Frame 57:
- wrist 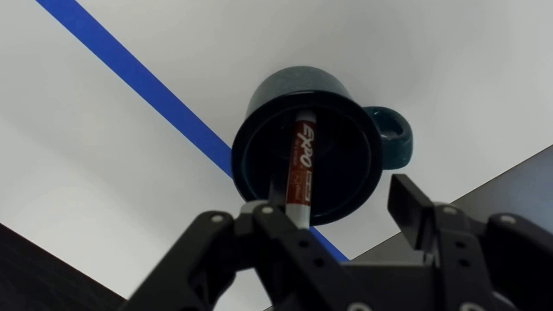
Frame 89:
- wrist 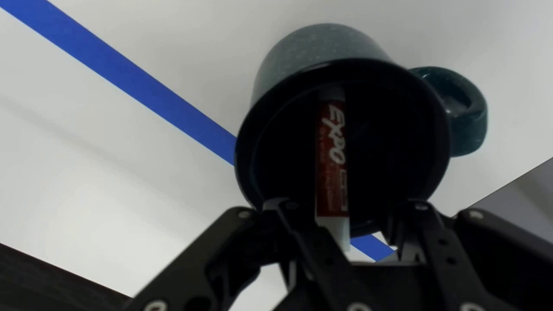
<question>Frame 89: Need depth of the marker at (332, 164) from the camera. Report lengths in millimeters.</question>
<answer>166mm</answer>
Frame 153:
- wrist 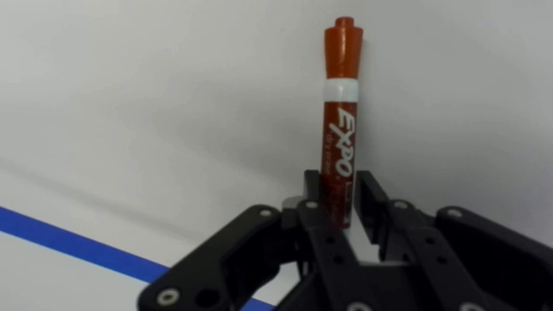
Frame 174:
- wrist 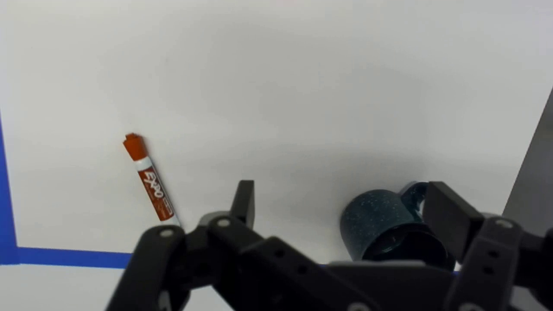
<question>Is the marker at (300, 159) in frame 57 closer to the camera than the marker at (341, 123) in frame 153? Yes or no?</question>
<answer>no</answer>
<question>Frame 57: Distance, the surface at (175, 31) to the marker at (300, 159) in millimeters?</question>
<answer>144mm</answer>
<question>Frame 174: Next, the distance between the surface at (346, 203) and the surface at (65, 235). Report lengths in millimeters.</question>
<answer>338mm</answer>
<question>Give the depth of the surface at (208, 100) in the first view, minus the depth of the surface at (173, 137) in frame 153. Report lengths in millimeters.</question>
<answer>95mm</answer>
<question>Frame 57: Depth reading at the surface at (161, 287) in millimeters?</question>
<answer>84mm</answer>
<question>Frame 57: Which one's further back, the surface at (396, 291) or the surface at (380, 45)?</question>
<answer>the surface at (380, 45)</answer>
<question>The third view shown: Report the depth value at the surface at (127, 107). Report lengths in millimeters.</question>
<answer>179mm</answer>
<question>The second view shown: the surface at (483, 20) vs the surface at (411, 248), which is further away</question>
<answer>the surface at (483, 20)</answer>
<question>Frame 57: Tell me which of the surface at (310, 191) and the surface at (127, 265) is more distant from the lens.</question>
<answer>the surface at (127, 265)</answer>
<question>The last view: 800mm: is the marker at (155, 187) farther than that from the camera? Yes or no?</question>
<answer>no</answer>
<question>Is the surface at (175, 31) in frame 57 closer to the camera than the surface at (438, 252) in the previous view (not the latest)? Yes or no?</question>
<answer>no</answer>
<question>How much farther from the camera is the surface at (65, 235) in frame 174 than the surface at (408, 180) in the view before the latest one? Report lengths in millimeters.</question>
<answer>183mm</answer>
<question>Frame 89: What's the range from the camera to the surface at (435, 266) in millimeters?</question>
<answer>85mm</answer>
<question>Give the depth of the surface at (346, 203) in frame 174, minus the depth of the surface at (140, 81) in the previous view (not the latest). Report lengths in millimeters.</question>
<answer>222mm</answer>
